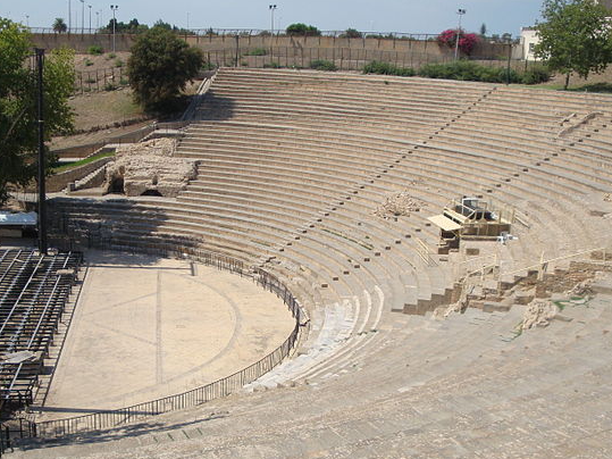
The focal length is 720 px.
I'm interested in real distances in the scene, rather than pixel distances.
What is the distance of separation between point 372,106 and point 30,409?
25884 millimetres

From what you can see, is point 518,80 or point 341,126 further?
point 518,80

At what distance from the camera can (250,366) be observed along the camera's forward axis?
712 inches

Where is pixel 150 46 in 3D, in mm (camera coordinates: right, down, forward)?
(-8580, -10089, 39931)

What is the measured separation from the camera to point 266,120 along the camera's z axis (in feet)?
125

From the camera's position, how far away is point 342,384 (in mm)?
13763

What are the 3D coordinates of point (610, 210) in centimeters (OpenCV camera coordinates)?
(949, -58, 2265)

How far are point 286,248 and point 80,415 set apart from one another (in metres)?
12.7

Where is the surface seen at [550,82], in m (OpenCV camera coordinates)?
(14.39, -8.65, 43.10)

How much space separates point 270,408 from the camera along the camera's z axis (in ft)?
40.5

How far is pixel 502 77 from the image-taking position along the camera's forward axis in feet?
144

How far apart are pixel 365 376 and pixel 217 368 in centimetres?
566

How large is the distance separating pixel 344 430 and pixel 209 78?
36338 millimetres

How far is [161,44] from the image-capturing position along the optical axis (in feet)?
131

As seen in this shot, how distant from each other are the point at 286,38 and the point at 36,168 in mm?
27247

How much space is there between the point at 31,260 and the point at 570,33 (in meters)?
28.6

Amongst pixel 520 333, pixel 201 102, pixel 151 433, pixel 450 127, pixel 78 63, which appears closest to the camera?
pixel 151 433

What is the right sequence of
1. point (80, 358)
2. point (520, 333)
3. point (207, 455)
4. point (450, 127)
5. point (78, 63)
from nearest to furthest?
point (207, 455) < point (520, 333) < point (80, 358) < point (450, 127) < point (78, 63)

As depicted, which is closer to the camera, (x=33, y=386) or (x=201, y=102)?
(x=33, y=386)

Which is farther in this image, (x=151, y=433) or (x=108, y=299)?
(x=108, y=299)

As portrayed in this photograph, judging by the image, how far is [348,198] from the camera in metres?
29.5

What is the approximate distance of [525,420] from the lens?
9.33 m

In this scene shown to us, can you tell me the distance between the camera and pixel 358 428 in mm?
9453
